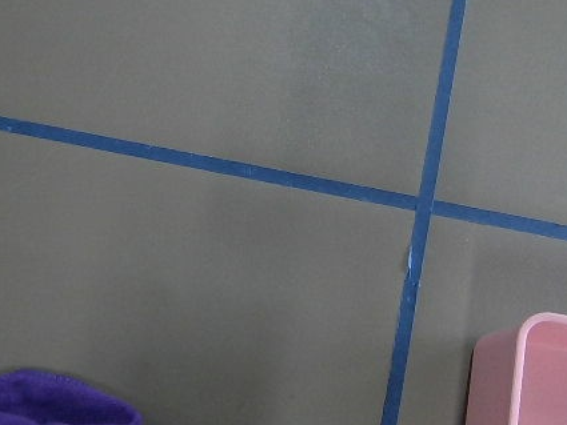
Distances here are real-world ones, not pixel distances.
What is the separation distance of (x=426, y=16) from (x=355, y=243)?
0.566 ft

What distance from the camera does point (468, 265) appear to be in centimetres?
40.5

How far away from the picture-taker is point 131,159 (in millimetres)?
422

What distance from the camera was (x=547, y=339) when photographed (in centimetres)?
37.7

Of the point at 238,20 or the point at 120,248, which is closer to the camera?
the point at 120,248

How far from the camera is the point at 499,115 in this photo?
0.425 m

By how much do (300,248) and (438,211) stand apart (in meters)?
0.095

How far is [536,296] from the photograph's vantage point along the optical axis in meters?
0.400

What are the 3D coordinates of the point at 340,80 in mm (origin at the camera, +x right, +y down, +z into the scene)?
(40, -93, 431)

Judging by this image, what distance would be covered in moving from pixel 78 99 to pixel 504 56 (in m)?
0.301

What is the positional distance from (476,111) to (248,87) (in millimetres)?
159

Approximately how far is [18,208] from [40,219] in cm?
1.7

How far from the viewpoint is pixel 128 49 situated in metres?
0.438

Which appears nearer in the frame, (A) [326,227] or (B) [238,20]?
(A) [326,227]

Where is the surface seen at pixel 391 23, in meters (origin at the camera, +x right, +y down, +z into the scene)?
(0.077, -0.135, 0.439)

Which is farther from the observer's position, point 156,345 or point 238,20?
point 238,20

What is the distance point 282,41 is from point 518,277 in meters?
0.228

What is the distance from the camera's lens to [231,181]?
0.418 meters

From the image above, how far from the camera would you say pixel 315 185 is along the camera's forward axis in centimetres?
41.7

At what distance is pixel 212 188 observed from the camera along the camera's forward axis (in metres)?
0.417

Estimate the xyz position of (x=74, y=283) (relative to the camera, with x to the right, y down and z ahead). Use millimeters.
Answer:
(-137, 46, 406)
